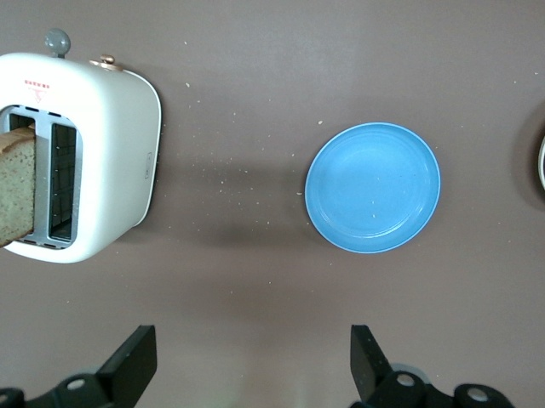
1. How much does the wrist need to advance for the fingertips to be even with the blue plate at (373, 186)? Answer in a sentence.
Ignoring sideways offset, the blue plate at (373, 186) is ahead of the fingertips along the approach axis by 34.4 cm.
2. How much does the wrist need to advance for the fingertips to be even with the white toaster at (94, 110)? Answer in a sentence.
Ignoring sideways offset, the white toaster at (94, 110) is ahead of the fingertips along the approach axis by 17.3 cm.
3. How much does the wrist need to advance for the fingertips to be even with the speckled top bread slice at (18, 144)? Answer in a sentence.
Ignoring sideways offset, the speckled top bread slice at (18, 144) is ahead of the fingertips along the approach axis by 16.0 cm.
4. vertical offset, wrist-cam image, gripper line to the white toaster at (94, 110)
Answer in a sentence.
In the eye-in-hand camera, the up/down gap between the gripper's aim and the white toaster at (94, 110) is 14.4 cm up.
5. Left of the end effector or right of it, where's the blue plate at (373, 186)? Answer in a sentence.
Relative to the gripper, the blue plate at (373, 186) is on the right.
6. Which way is the white toaster at (94, 110), left or right of the gripper jaws? Answer in a sentence.
To grasp the white toaster at (94, 110), the jaws have to slide left.
